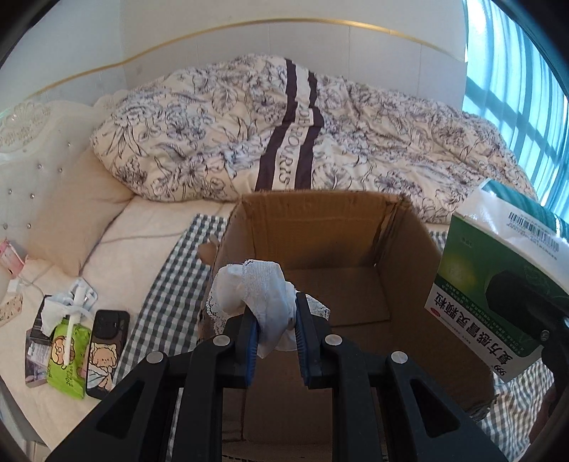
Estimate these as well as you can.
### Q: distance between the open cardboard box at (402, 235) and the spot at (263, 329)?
24.5 cm

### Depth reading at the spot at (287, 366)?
24.8 cm

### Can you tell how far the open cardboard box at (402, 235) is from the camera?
25.9 cm

